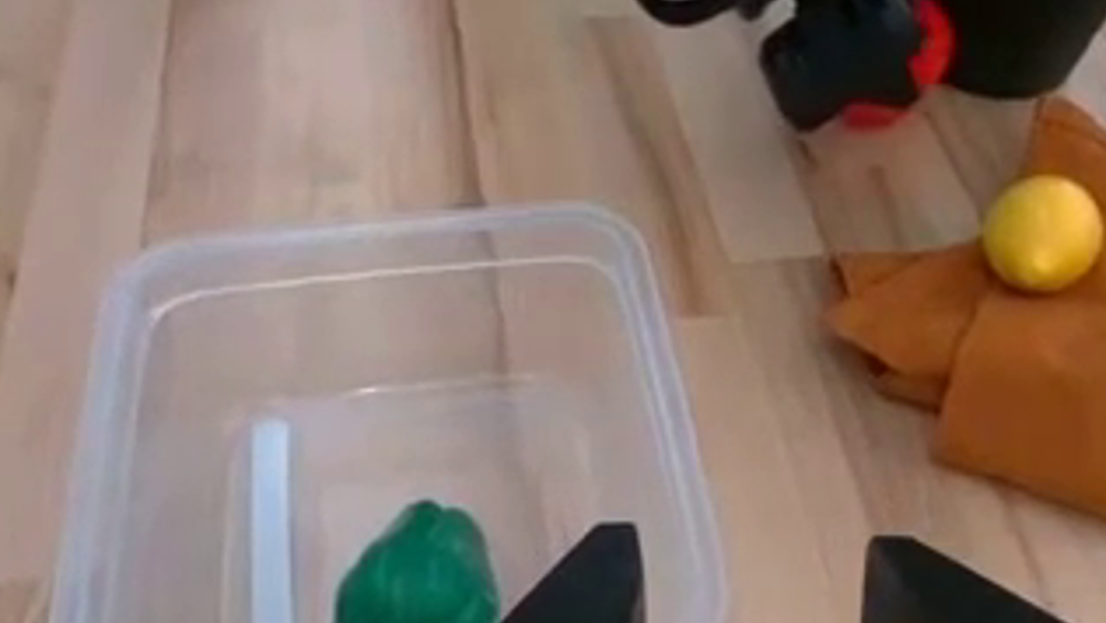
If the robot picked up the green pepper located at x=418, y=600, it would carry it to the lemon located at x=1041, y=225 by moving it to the right in the frame.
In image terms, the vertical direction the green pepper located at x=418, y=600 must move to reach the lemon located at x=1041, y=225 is up.
